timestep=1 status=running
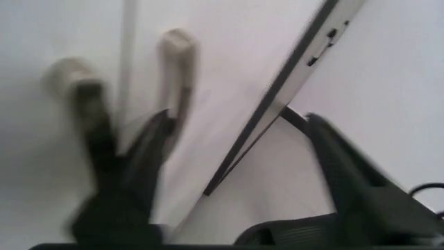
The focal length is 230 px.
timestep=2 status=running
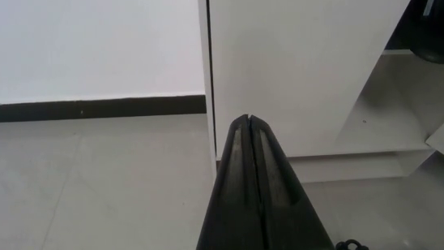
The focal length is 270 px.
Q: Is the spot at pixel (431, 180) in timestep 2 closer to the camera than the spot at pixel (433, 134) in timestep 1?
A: Yes.
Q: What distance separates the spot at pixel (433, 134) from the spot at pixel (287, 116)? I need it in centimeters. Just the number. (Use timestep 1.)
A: 68.4
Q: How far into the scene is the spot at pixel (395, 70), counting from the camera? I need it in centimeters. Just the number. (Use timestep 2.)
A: 58.7
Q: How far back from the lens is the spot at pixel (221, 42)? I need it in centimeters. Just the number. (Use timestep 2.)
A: 29.7
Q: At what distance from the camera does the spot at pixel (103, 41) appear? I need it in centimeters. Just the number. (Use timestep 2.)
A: 53.8
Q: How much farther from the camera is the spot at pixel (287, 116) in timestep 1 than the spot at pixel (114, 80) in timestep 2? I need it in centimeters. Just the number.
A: 79.0
